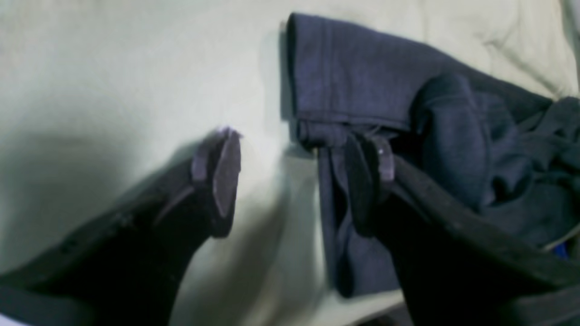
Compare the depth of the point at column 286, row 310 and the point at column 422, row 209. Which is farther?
The point at column 286, row 310.
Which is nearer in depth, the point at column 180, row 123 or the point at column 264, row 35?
The point at column 180, row 123.
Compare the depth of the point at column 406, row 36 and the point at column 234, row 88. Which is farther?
The point at column 406, row 36.
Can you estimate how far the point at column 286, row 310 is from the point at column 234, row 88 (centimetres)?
12.3 cm.
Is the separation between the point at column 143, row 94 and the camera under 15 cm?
Yes.
